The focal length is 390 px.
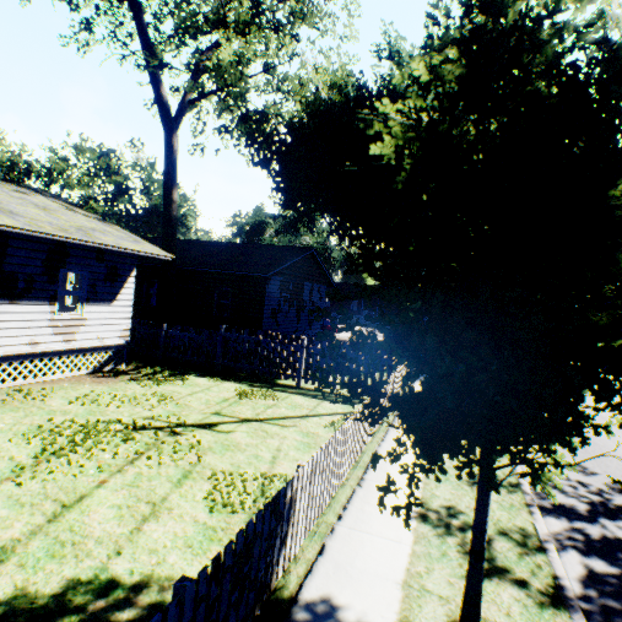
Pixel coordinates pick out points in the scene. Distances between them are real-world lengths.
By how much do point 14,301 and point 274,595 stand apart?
440 inches

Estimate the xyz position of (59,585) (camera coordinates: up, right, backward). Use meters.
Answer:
(-3.15, -2.87, -4.61)

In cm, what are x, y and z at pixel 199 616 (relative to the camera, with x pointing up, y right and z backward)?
(-249, -90, -324)

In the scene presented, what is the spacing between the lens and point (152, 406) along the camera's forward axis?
36.6 feet

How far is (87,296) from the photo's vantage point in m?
13.7

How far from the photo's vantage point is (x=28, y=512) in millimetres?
5929

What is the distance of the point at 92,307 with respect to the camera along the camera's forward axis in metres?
13.9

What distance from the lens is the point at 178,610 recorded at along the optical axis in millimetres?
2955

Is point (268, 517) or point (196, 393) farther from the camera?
point (196, 393)

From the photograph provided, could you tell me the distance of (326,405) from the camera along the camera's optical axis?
1319 centimetres

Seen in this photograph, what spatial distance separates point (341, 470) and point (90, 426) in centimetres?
610

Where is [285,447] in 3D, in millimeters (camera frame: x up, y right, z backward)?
(-3209, -585, -9281)

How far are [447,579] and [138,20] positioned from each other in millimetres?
24124

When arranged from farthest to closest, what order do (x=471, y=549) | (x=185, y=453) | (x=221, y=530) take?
1. (x=185, y=453)
2. (x=221, y=530)
3. (x=471, y=549)

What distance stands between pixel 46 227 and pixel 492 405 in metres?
12.4

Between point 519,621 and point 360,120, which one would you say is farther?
point 360,120

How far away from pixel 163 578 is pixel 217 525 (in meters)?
1.21

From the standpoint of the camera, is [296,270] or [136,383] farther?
[296,270]

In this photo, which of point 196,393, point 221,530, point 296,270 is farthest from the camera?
point 296,270

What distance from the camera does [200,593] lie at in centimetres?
322

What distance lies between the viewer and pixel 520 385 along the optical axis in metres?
3.34

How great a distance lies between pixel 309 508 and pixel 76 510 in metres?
3.53

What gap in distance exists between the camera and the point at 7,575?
4.69 metres
